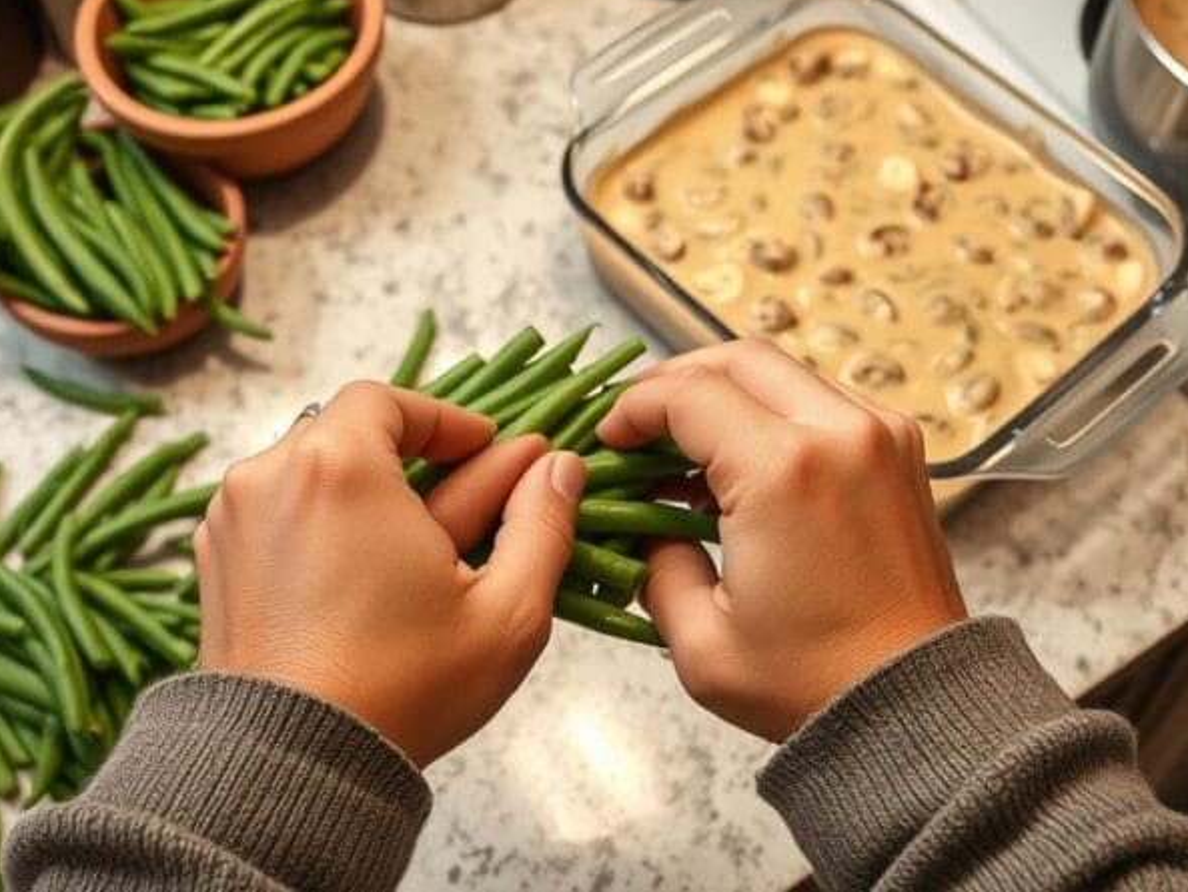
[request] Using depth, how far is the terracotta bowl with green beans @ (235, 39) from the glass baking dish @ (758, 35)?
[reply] around 0.282 m
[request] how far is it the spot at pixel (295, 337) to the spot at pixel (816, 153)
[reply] around 0.296 m
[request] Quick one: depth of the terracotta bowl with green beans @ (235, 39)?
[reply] around 1.059 m
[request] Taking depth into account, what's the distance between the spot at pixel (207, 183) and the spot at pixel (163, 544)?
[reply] around 0.195 m
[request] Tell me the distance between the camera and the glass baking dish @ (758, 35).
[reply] around 1.107 m
